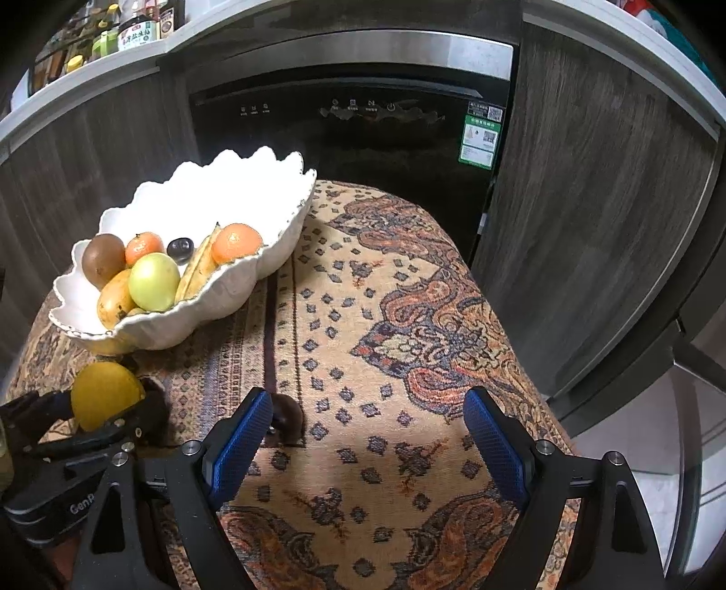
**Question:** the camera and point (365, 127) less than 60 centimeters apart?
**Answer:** Yep.

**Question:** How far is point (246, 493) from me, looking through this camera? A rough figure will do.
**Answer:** ~12 centimeters.

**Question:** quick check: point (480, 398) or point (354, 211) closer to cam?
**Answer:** Point (480, 398).

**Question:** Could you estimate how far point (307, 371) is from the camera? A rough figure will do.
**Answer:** ~17 centimeters.

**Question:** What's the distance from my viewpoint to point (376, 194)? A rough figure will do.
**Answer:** ~33 centimeters.

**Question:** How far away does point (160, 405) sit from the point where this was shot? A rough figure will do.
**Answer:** ~14 centimeters.

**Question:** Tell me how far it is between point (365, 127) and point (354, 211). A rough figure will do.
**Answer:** ~15 centimeters.

